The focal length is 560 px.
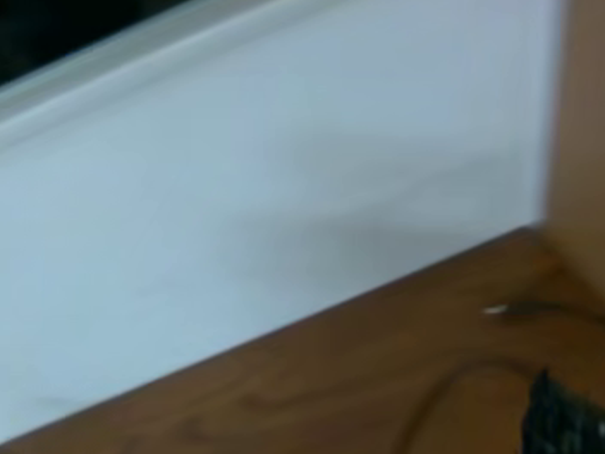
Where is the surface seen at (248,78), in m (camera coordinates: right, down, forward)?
(-0.045, -0.121, 0.459)

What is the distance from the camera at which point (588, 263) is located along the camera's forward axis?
0.630 meters

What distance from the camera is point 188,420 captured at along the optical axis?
0.611 metres

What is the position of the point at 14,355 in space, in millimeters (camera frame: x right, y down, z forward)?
(-307, 137, 554)

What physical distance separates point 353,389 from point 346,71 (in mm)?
326

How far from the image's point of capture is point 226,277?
1.946ft

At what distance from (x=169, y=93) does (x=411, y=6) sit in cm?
20.7

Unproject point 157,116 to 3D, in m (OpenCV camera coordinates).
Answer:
(-0.120, -0.091, 0.451)

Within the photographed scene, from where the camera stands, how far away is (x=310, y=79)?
481 millimetres

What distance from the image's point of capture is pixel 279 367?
0.636m

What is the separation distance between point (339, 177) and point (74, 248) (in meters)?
0.264

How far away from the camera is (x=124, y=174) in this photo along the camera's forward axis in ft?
1.551

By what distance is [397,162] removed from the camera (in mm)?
573

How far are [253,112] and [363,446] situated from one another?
34.0 cm

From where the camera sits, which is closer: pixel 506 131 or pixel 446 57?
pixel 446 57

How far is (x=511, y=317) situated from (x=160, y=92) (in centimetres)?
43.2

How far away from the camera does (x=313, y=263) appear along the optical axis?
0.625m

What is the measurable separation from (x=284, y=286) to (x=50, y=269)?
254mm

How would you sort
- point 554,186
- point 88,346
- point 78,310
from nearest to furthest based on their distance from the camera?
point 78,310 < point 88,346 < point 554,186

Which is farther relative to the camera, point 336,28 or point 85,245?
point 85,245

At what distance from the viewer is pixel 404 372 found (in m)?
0.603

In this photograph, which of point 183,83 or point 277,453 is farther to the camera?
point 277,453

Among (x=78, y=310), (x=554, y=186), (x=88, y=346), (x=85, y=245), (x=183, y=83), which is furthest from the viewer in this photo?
(x=554, y=186)
